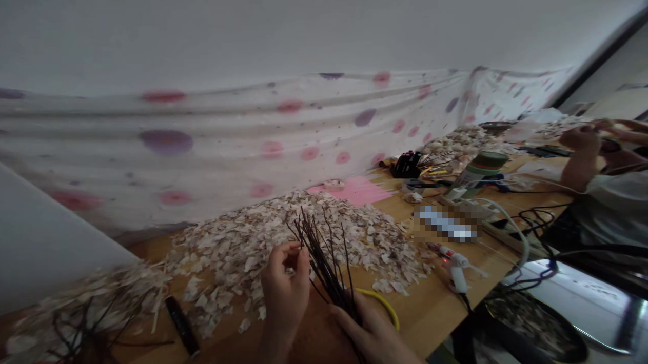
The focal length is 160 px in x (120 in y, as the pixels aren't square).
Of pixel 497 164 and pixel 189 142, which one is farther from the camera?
pixel 497 164

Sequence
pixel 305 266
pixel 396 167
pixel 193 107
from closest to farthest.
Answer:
pixel 305 266 → pixel 193 107 → pixel 396 167

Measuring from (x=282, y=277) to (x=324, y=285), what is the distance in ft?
0.32

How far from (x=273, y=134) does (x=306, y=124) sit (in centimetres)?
11.3

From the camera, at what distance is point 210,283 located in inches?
14.15

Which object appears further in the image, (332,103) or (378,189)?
(378,189)

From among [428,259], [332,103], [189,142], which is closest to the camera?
[189,142]

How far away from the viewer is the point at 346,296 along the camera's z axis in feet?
0.83

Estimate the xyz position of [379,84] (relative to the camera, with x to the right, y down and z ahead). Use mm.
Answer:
(182, -432, 564)

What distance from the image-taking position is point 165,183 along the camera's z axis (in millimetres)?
396

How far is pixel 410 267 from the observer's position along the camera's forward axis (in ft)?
1.36

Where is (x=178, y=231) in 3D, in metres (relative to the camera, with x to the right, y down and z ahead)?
(-0.503, 0.224, 0.510)

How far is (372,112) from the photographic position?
632mm

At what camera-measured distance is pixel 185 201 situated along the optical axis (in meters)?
0.45

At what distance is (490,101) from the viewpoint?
1132 mm

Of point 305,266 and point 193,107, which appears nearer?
point 305,266

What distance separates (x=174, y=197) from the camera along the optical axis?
0.43 metres

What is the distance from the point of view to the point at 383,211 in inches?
23.73

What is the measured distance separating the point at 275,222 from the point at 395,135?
0.75m

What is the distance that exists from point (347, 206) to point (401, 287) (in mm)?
310

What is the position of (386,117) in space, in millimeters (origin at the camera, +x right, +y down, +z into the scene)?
(248, -348, 688)

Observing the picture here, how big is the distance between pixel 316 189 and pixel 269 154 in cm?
28.9

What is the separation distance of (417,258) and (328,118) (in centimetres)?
59.0
